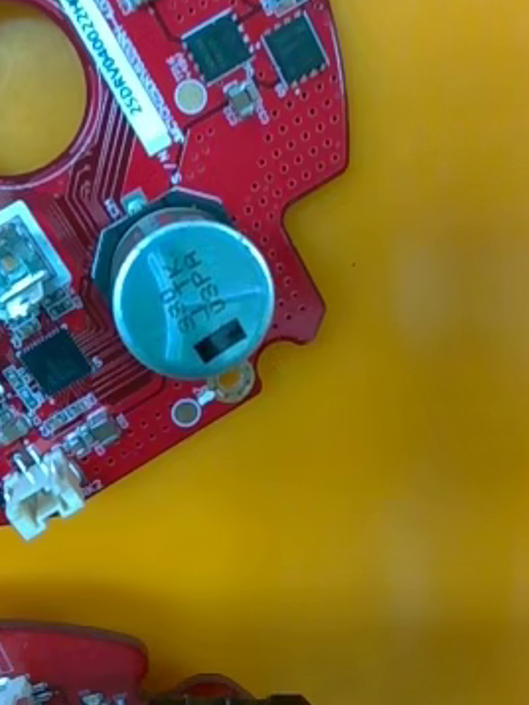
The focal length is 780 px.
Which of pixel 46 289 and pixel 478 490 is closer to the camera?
pixel 46 289

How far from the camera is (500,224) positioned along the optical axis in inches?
3.96

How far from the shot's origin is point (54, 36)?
3.30 inches

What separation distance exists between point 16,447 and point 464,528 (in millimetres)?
66

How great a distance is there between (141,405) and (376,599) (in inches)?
1.99

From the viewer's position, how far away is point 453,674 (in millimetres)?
125

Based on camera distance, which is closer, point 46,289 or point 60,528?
point 46,289

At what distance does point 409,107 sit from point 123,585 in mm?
76

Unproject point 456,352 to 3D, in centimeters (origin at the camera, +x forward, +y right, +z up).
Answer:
(10.6, 2.6, 0.0)

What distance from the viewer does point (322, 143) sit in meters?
0.09

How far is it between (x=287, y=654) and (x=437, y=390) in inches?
1.89

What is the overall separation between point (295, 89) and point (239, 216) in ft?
0.05

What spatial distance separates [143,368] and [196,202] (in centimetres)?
2.1

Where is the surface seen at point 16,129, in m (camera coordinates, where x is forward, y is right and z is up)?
(0.086, -0.028, 0.025)

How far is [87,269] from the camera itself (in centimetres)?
8.8

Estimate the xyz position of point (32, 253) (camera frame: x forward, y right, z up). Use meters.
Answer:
(0.086, -0.026, 0.011)

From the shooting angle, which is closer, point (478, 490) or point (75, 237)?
point (75, 237)

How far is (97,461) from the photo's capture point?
9.5 centimetres

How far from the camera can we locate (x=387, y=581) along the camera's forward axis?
117mm

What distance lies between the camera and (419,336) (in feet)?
0.34

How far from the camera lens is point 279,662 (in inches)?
4.75
